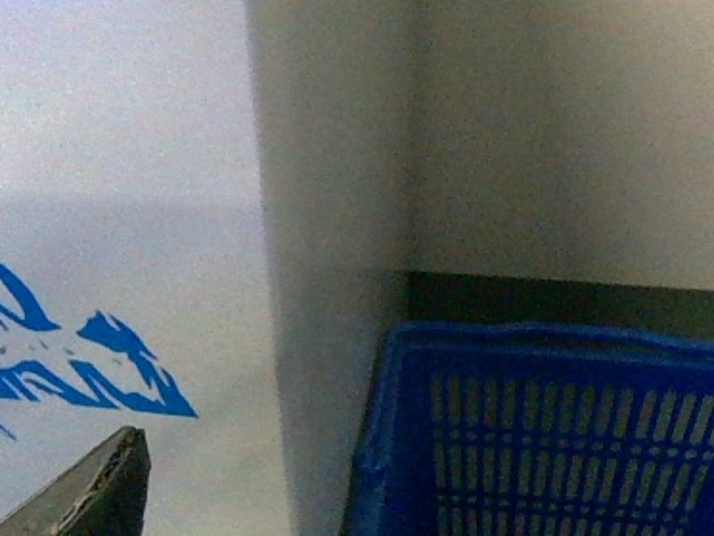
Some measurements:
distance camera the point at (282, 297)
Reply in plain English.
From the lens, the point at (282, 297) is about 28.8 centimetres away.

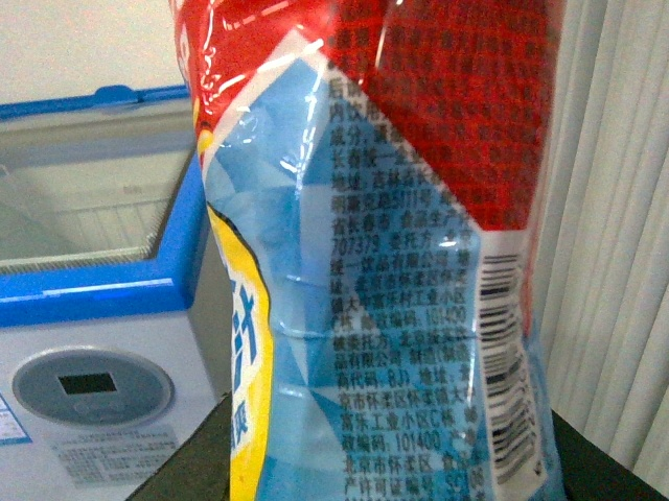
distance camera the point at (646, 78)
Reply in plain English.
From the lens, the point at (646, 78) is about 37.0 centimetres away.

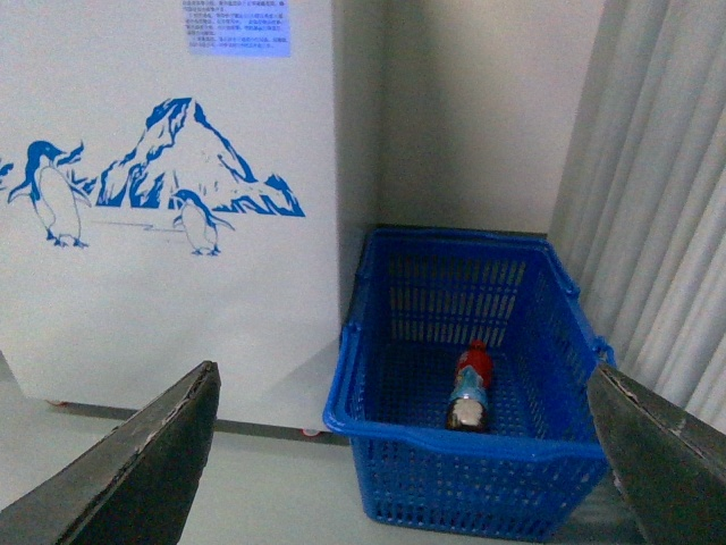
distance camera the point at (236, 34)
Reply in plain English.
From the lens, the point at (236, 34) is about 42.4 centimetres away.

